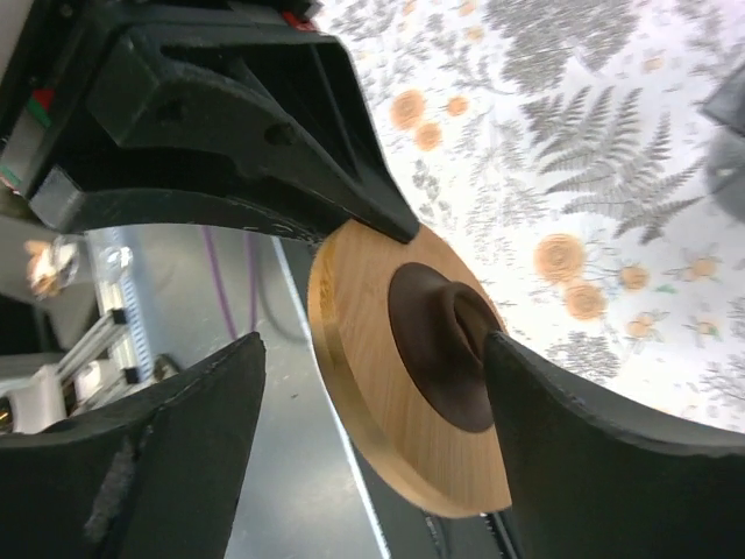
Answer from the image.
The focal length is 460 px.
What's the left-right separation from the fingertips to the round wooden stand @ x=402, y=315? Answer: 0.010 meters right
